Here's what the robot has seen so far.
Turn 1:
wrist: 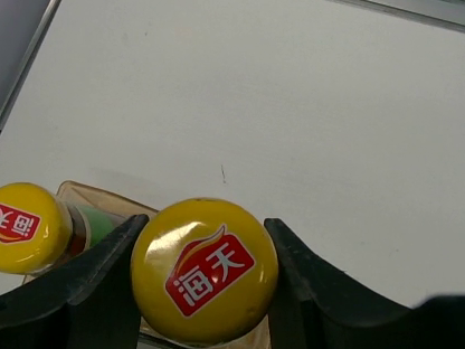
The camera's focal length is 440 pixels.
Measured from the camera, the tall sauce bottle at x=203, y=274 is 10 cm away.
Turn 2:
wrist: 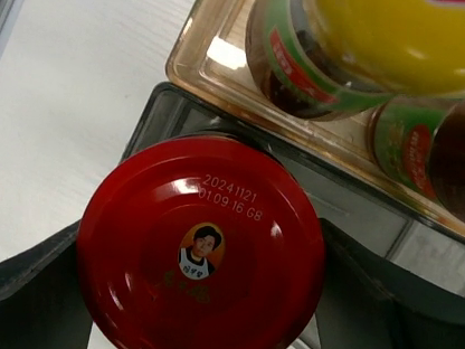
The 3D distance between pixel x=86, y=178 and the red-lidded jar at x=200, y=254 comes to 16 cm.
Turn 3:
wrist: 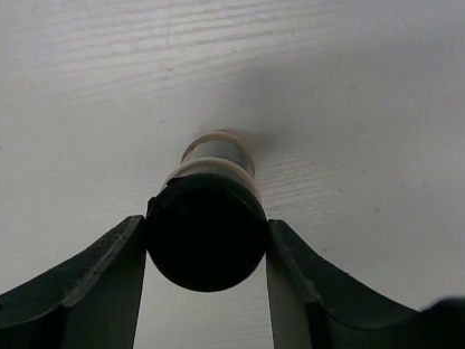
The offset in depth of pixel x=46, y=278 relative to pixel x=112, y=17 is -15 cm.
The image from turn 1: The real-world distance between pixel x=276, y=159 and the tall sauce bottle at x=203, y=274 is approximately 27 cm.
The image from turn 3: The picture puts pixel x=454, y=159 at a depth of 25 cm.
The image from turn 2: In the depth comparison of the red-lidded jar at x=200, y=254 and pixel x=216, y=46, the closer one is the red-lidded jar at x=200, y=254.
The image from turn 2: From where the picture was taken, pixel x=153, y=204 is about 11 cm away.
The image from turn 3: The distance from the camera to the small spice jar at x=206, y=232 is 14 cm.
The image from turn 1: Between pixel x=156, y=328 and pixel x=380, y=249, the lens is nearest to pixel x=156, y=328.
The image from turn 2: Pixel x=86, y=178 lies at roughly 25 cm from the camera.
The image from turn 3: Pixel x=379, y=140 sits 25 cm from the camera.
